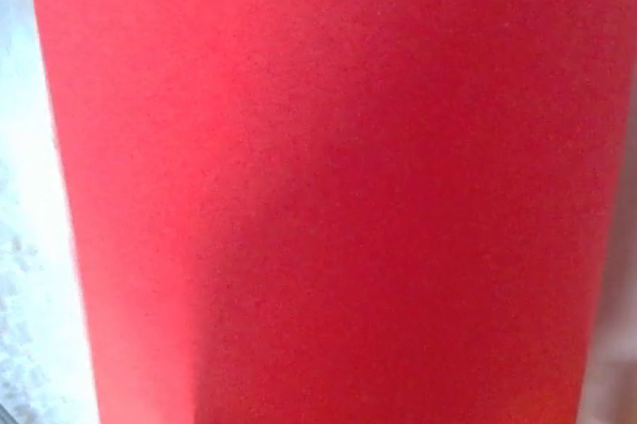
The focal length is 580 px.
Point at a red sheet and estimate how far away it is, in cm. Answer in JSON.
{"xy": [341, 112], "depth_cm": 6.9}
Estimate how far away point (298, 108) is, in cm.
7.0
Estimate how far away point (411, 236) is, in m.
0.073
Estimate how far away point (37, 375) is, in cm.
38.0
